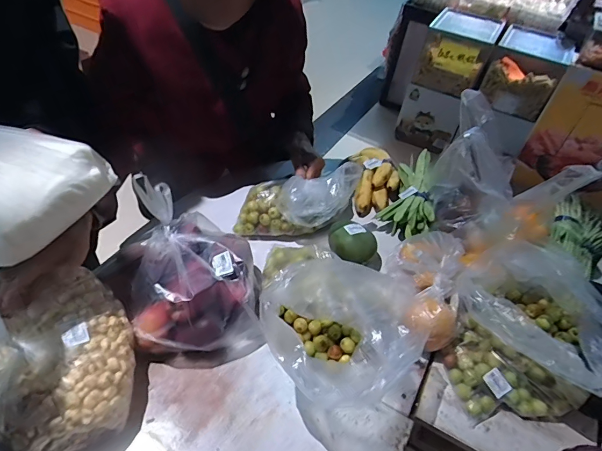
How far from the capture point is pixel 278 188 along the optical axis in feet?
2.778

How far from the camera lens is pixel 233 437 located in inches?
22.98

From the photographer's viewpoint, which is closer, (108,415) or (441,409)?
(108,415)

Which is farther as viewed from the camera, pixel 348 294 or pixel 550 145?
pixel 550 145

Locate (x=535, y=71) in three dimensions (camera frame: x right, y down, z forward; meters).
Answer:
(1.219, -0.803, 2.047)

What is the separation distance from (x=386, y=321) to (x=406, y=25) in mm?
2283

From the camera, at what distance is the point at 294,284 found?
2.150ft

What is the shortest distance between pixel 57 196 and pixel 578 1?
2.104 metres

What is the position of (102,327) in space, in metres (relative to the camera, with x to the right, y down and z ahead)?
(-0.281, 0.144, 0.558)

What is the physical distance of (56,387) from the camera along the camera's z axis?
50.2 centimetres

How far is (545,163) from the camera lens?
251.8 cm

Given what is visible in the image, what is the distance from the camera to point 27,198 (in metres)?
0.453

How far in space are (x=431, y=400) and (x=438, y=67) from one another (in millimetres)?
2066

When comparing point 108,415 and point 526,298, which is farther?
point 526,298

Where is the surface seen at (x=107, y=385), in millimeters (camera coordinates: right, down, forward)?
(-258, 213, 525)

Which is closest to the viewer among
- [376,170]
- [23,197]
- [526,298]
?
[23,197]

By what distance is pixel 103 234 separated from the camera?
41.29 inches

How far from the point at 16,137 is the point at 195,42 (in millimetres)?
364

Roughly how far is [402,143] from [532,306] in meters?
2.255

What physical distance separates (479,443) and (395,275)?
31.8 cm

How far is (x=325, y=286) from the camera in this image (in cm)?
65.2

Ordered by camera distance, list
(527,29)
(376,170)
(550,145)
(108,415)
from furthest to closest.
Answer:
(550,145) → (527,29) → (376,170) → (108,415)

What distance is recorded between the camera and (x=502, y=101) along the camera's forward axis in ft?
7.611
